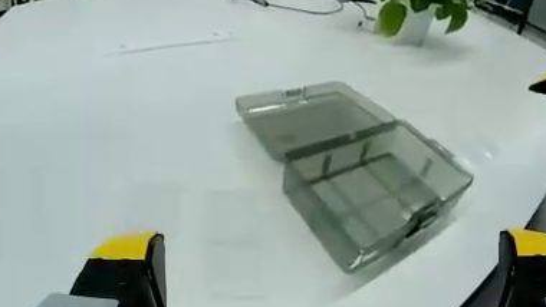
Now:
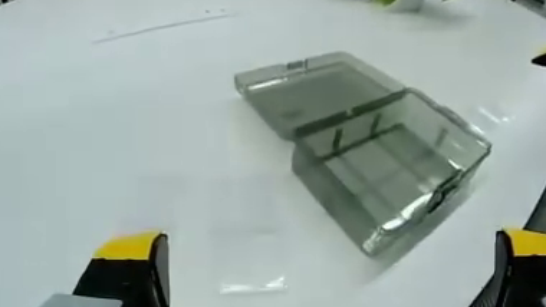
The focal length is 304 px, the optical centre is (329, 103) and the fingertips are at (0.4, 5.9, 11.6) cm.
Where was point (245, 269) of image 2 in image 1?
[233, 277]
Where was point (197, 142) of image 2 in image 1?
[196, 158]
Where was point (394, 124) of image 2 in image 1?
[383, 152]
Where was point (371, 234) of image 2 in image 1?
[352, 253]
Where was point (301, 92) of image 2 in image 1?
[296, 118]
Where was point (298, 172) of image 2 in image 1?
[287, 193]
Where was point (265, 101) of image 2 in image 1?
[261, 124]
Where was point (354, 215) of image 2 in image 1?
[334, 236]
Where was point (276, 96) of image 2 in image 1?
[272, 121]
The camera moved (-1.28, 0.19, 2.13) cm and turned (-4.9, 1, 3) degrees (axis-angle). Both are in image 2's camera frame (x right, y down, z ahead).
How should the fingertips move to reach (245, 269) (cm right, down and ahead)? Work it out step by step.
Match in image 1: (233, 277)
Lens distortion: too large to triangulate
Estimated depth ≈ 18.2 cm
Right of the camera ≈ -5.8 cm
Down from the camera ≈ 11.5 cm
Offset = (right, down, depth) - fingertips = (-5.8, 11.5, 18.2) - (0.4, 5.9, 11.6) = (-6.2, 5.6, 6.6) cm
Between the fingers? no
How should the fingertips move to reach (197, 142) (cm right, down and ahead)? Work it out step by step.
Match in image 1: (196, 158)
Lens distortion: too large to triangulate
Estimated depth ≈ 27.1 cm
Right of the camera ≈ -12.7 cm
Down from the camera ≈ 3.8 cm
Offset = (right, down, depth) - fingertips = (-12.7, 3.8, 27.1) - (0.4, 5.9, 11.6) = (-13.1, -2.1, 15.5) cm
Between the fingers? no
